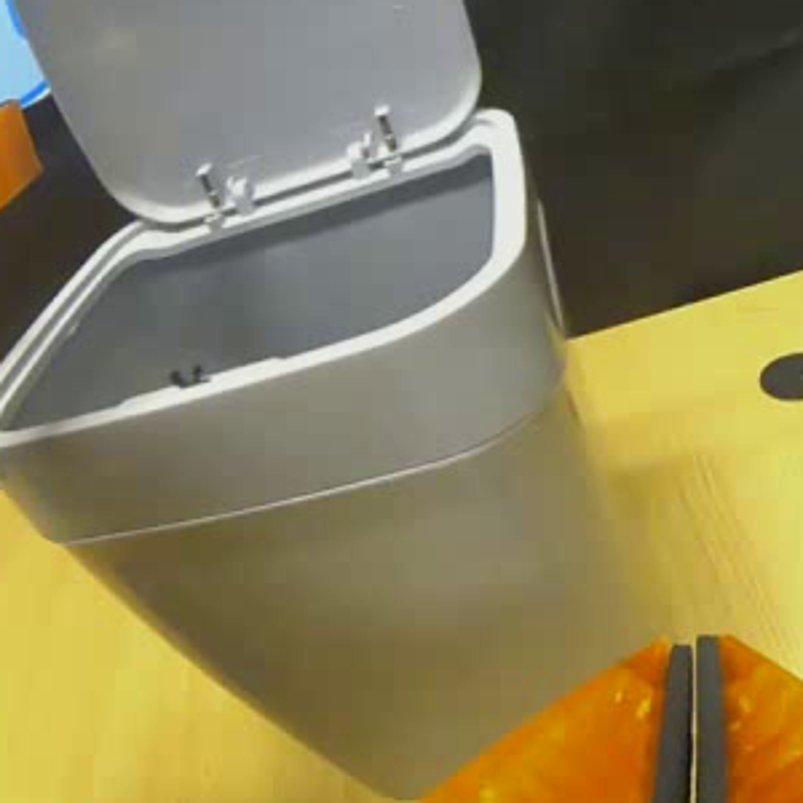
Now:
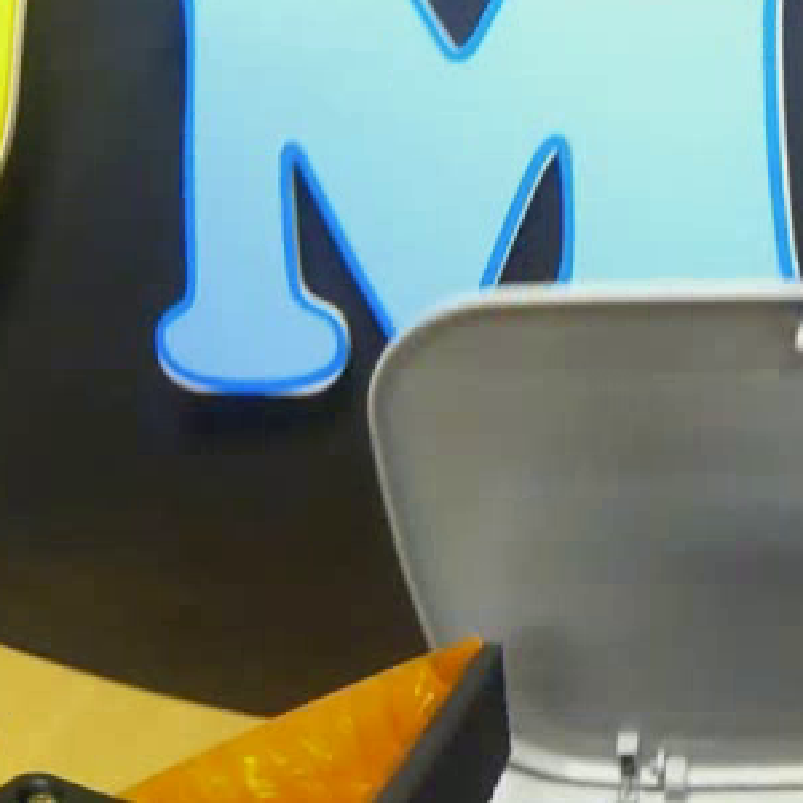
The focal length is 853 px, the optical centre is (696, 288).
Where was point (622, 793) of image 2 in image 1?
[214, 219]
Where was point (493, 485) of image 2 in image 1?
out of view
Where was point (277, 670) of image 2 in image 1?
hidden
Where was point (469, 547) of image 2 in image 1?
[70, 26]
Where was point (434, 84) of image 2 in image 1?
out of view
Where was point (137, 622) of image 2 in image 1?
out of view
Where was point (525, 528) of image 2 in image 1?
[90, 0]
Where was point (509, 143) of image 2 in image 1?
out of view
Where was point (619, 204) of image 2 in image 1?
out of view
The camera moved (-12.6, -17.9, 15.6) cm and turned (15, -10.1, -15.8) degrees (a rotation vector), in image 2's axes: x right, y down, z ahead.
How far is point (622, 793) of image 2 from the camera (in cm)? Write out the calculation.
In image 1: (214, 219)
Lens distortion: too large to triangulate
Depth ≈ 23.2 cm
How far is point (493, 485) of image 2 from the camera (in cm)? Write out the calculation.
In image 1: out of view, so can't triangulate
Depth ≈ 18.4 cm
